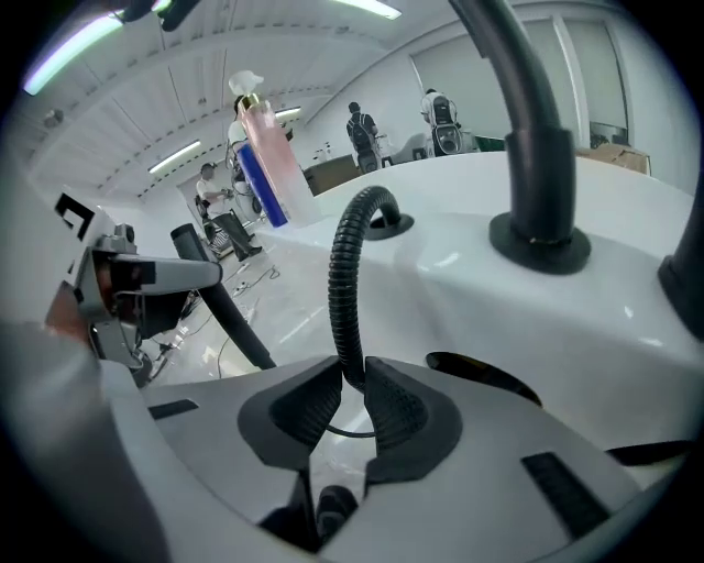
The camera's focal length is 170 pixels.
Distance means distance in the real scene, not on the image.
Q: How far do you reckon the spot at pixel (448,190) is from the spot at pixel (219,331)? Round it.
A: About 185 cm.
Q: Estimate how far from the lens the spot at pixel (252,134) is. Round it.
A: Approximately 17 cm.
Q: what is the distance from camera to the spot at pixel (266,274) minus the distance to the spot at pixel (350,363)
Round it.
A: That's about 167 cm.
